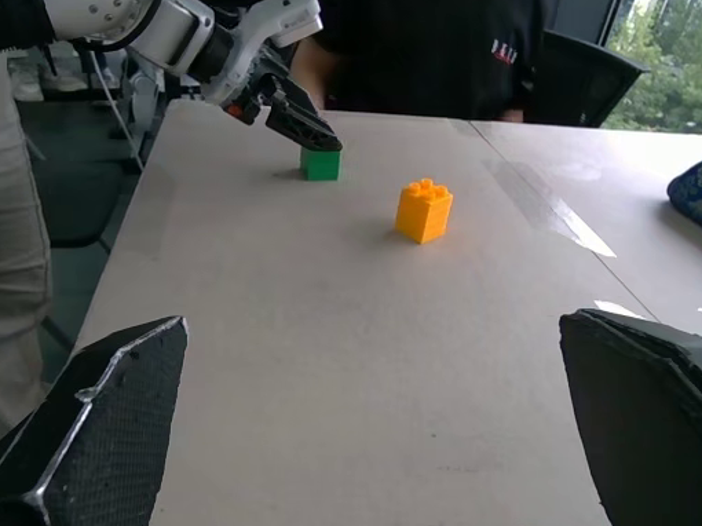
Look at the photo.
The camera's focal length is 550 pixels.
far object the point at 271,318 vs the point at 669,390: the point at 271,318
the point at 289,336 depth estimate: 31.8 centimetres
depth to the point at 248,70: 42.3 centimetres
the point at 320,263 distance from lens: 38.8 centimetres
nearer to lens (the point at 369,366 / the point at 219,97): the point at 369,366
